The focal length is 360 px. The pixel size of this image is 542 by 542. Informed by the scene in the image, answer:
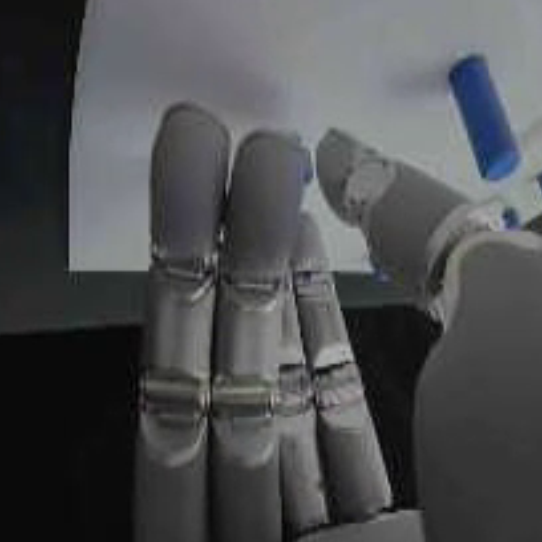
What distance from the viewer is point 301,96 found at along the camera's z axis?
0.457 feet

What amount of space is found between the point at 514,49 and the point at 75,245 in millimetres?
230

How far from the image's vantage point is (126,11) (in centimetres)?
9.7

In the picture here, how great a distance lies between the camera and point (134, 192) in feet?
0.549

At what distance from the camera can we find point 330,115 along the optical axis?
0.492 ft

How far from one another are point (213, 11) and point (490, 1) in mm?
96

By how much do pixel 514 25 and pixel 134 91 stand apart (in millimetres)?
145

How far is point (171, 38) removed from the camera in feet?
0.357

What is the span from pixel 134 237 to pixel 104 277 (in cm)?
5.0

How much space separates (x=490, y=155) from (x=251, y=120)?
94 millimetres

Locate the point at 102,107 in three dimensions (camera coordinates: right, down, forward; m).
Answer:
(-0.064, -0.047, 0.124)

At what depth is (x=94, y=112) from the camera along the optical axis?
4.93 inches

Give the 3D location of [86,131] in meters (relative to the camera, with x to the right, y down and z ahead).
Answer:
(-0.073, -0.042, 0.131)

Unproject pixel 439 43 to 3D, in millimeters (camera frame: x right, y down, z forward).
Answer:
(61, -74, 119)

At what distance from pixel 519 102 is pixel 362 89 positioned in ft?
0.293

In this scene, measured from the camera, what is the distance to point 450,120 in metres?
0.159

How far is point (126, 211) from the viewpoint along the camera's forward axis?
0.178 meters

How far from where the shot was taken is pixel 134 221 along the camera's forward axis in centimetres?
18.7
